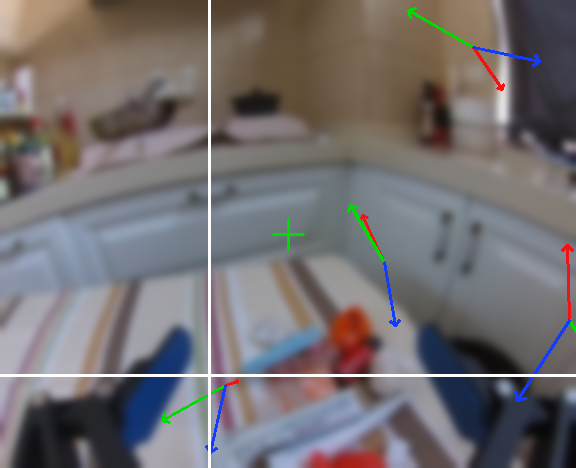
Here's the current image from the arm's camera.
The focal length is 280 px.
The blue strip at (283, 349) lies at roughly 24.9 centimetres from the camera.
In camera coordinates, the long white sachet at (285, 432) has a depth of 16.6 centimetres.
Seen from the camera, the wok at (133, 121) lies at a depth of 66.4 centimetres.
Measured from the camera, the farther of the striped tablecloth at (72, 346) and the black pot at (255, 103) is the black pot.
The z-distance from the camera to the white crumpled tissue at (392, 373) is 21.1 centimetres.
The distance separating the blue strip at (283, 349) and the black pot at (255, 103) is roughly 83.8 centimetres.
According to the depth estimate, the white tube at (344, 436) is 16.7 centimetres from the camera.
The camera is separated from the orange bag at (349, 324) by 27.9 centimetres.
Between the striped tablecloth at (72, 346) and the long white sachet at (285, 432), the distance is 31.6 centimetres.
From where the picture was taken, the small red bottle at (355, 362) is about 24.3 centimetres away.
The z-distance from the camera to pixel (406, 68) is 83.2 centimetres.
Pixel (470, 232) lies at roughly 45.9 centimetres from the camera.
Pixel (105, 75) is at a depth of 81.5 centimetres.
